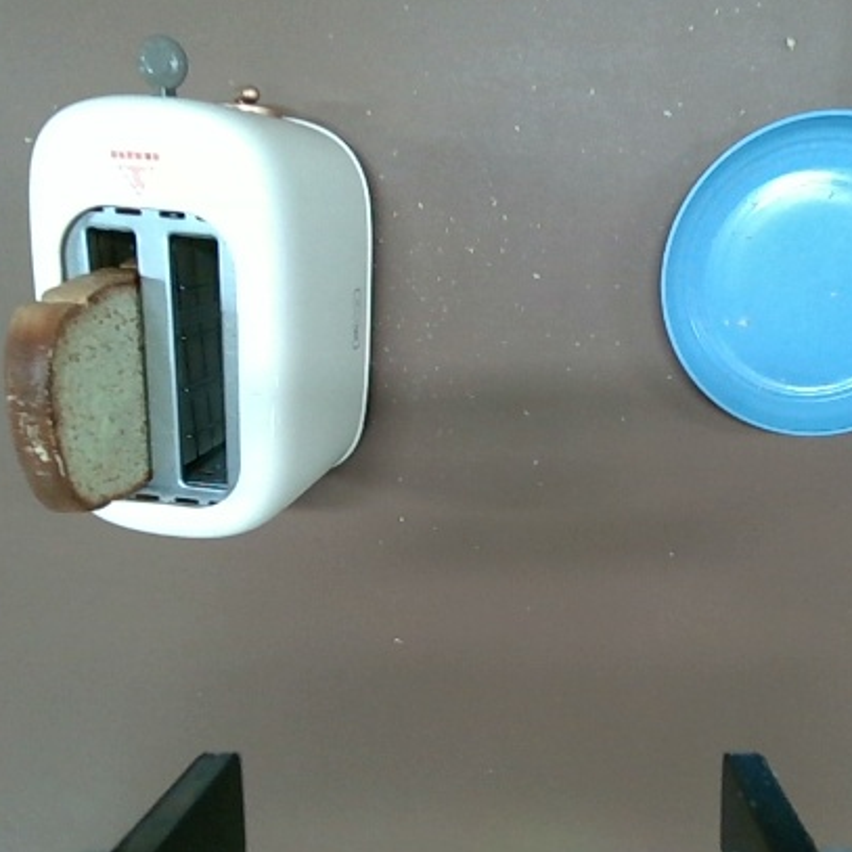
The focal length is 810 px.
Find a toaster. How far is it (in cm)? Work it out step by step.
Pixel: (239, 204)
Endpoints: (200, 101), (200, 536)
Size in pixels = 536 − 101 = 435 px
Actual size ≈ 21.6 cm
Depth = focal length × actual size ÷ size in pixels = 810 × 21.6 ÷ 435 = 40.2 cm
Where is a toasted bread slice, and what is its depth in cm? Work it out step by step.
Pixel: (76, 386)
Endpoints: (69, 281), (83, 509)
Size in pixels = √((83 − 69)² + (509 − 281)²) = 228 px
Actual size ≈ 10.3 cm
Depth = focal length × actual size ÷ size in pixels = 810 × 10.3 ÷ 228 = 36.6 cm
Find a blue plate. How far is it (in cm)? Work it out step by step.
Pixel: (825, 277)
Endpoints: (825, 111), (825, 434)
Size in pixels = 434 − 111 = 323 px
Actual size ≈ 19.7 cm
Depth = focal length × actual size ÷ size in pixels = 810 × 19.7 ÷ 323 = 49.4 cm
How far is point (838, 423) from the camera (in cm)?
53.1
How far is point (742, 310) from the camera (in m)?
0.525
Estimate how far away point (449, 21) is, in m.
0.493
